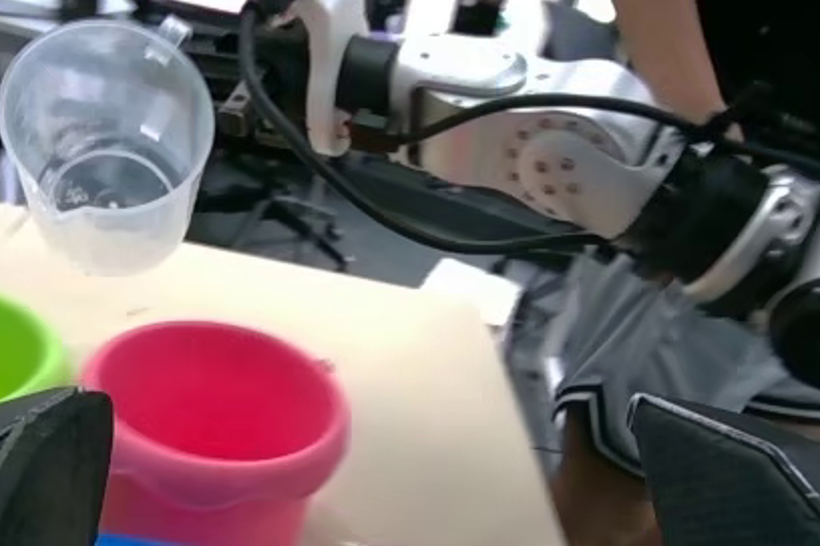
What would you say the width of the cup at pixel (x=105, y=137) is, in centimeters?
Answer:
Measured across, the cup at pixel (x=105, y=137) comes to 9.3 centimeters.
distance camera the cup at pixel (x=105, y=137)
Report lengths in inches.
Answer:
The range from the camera to the cup at pixel (x=105, y=137) is 14.6 inches.
